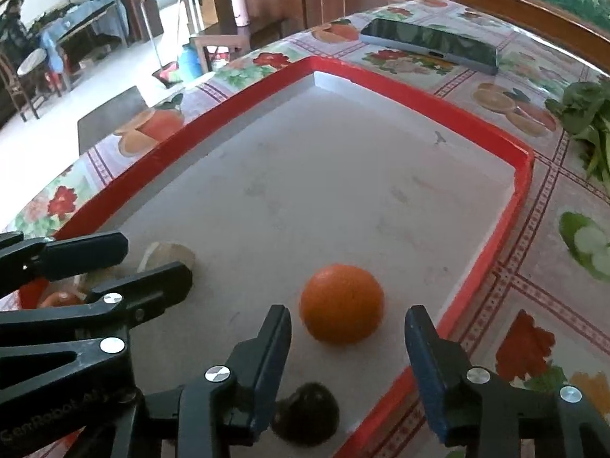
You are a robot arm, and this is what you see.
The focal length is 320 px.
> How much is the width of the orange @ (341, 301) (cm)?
3.5 centimetres
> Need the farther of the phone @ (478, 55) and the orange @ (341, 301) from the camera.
The phone
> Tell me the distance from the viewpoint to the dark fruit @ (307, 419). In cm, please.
10.7 centimetres
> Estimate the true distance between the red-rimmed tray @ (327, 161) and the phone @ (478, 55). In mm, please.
248 millimetres
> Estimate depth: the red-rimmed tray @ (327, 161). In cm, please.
21.1 centimetres
